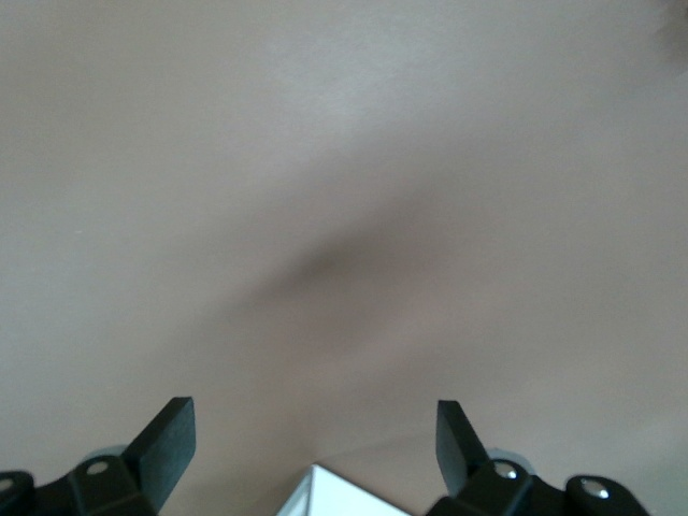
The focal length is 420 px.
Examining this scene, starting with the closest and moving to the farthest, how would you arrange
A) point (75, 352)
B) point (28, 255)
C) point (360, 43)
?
point (360, 43) < point (28, 255) < point (75, 352)

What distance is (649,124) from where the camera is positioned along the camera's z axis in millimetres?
351

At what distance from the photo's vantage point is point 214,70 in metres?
0.342

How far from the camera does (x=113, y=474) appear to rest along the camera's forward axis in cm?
10.4

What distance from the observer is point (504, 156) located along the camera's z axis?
360 millimetres

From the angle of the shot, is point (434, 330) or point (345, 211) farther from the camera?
point (434, 330)

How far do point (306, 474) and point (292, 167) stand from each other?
33.4cm

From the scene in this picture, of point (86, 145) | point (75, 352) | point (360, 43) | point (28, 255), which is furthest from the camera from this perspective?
point (75, 352)

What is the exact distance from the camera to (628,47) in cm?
33.4

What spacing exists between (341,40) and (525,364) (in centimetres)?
35.0

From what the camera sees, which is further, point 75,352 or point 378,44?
point 75,352

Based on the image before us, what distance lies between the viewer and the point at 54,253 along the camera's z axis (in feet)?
1.276

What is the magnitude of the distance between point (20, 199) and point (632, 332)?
23.39 inches

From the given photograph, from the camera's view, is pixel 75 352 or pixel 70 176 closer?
pixel 70 176

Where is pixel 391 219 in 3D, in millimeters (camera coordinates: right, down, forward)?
(41, -36, 378)

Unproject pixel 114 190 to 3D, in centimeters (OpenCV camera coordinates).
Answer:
(-20.9, -6.2, 37.2)

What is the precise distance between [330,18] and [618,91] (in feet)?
0.808

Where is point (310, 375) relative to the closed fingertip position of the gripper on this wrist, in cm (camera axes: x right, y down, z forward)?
(-2.7, 5.9, 26.1)

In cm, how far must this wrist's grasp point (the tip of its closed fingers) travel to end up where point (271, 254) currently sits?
24.1

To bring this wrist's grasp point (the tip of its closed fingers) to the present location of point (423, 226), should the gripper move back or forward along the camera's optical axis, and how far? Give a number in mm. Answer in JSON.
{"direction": "forward", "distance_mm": 215}

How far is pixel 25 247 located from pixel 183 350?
0.573 feet

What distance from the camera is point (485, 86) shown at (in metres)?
0.344

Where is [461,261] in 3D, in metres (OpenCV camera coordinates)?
(0.107, 0.002, 0.388)

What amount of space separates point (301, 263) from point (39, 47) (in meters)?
0.280

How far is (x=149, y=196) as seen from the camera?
0.373 meters

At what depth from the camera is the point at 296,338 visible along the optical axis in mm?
412

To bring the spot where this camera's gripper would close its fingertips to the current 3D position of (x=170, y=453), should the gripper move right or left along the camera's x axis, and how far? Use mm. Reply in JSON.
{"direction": "left", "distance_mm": 44}
